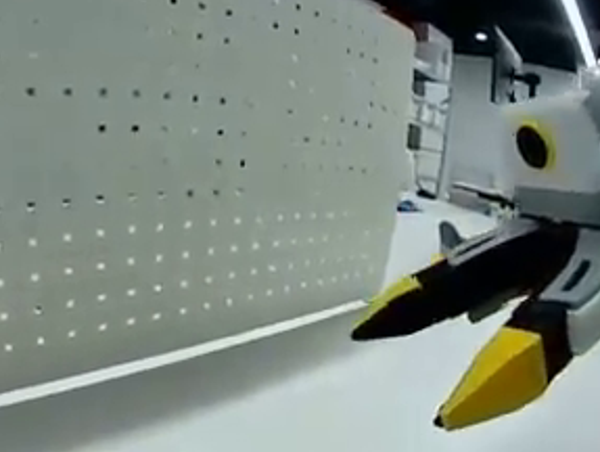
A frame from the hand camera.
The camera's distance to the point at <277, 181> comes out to 41.5 cm.
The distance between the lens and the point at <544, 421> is 36.8 cm.
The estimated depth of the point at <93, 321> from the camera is 30.8 cm.
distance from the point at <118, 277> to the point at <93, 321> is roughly 4.0 cm
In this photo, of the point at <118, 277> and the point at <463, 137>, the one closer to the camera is the point at <118, 277>.
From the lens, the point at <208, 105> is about 34.2 cm away.
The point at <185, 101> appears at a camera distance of 32.6 cm.
